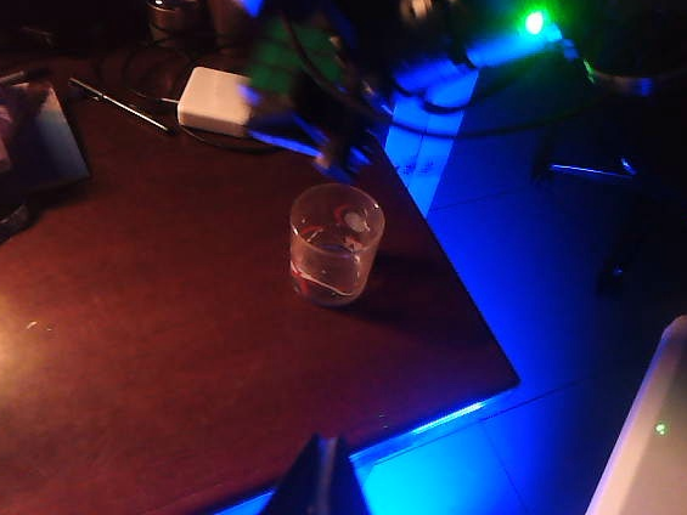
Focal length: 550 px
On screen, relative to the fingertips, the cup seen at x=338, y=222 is higher.
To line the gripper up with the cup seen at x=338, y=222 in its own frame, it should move 3.2 cm left and 16.0 cm down.
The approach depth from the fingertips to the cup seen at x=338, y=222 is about 37.1 cm.
